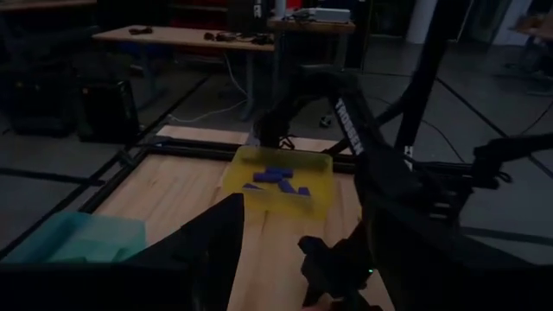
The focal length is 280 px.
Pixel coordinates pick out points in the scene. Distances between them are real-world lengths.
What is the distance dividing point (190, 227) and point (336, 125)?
2.918 meters

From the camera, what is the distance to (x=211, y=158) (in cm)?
84.0

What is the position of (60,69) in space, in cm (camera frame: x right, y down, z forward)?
(-219.8, -89.8, 279.7)

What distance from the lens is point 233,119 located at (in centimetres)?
293.0

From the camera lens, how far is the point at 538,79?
4.482m

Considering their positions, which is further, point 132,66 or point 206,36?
point 132,66

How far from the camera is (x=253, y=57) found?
286.0 centimetres

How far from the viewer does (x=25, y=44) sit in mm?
2708

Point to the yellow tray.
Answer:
(281, 187)

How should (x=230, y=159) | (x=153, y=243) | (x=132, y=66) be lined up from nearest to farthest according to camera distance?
(x=153, y=243) < (x=230, y=159) < (x=132, y=66)

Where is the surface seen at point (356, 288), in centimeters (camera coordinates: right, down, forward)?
(11.4, 19.0, 40.7)

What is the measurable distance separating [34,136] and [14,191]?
0.851 metres

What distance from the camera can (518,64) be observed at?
4812 millimetres

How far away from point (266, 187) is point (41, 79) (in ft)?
8.695

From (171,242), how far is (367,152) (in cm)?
35.5

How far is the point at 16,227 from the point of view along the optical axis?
1685 mm

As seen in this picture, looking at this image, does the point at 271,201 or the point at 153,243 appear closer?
the point at 153,243

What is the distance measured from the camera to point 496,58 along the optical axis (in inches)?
205.83
